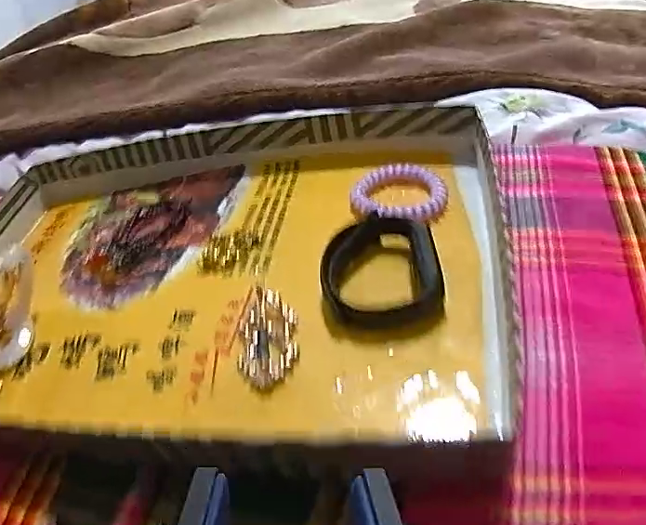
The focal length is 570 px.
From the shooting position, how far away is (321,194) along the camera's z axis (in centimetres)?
33.7

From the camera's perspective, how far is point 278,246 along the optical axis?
0.304 meters

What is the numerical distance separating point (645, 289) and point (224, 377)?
0.200 metres

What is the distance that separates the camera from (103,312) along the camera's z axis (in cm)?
29.0

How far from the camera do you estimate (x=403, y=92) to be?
55.0 centimetres

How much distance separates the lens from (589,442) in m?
0.189

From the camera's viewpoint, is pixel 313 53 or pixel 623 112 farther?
pixel 313 53

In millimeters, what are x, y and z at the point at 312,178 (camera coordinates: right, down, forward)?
(-6, -52, 354)

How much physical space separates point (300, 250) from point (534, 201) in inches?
5.27

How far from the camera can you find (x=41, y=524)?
19.8 centimetres

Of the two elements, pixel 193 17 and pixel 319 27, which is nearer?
pixel 319 27

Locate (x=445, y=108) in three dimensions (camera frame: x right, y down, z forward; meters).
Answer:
(0.074, -0.095, 0.334)

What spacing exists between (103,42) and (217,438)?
776 millimetres

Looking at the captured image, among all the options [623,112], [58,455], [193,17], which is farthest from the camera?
[193,17]

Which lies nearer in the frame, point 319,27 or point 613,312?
point 613,312

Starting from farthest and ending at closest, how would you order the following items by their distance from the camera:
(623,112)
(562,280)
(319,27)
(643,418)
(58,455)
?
(319,27) > (623,112) > (562,280) > (58,455) > (643,418)

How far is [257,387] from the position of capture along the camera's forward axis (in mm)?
234

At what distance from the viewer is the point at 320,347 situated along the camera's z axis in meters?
0.245

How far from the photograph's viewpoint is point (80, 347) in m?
0.272

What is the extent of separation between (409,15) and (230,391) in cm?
67.3

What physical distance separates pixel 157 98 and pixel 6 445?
1.655ft

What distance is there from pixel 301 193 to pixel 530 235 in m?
0.136

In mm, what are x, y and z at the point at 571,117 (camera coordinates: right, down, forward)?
(217, -132, 459)
